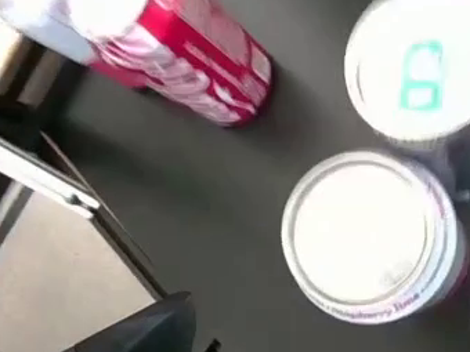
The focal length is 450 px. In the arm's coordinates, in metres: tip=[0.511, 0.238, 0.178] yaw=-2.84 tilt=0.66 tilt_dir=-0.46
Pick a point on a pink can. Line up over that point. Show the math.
Pink can: pixel (371, 236)
Going straight down, the gripper lands at: (397, 293)
Offset right in the image ≈ -0.008 m
Offset up in the image ≈ 0.020 m
Image right, in the arm's axes = (cos(yaw), sin(yaw)) = (cos(-2.84), sin(-2.84)) = (-0.955, -0.297)
Image up, in the arm's axes = (-sin(yaw), cos(yaw)) = (0.297, -0.955)
Move = offset right × image right + offset up × image up = -0.008 × (-0.955, -0.297) + 0.020 × (0.297, -0.955) = (0.014, -0.017) m
Goal = tip + move = (0.511, 0.238) + (0.014, -0.017) = (0.525, 0.221) m
Length of the move = √(0.014² + (-0.017)²) = 0.022 m
Lined up to begin with (within 0.02 m)? 0.022 ≥ 0.02, so no
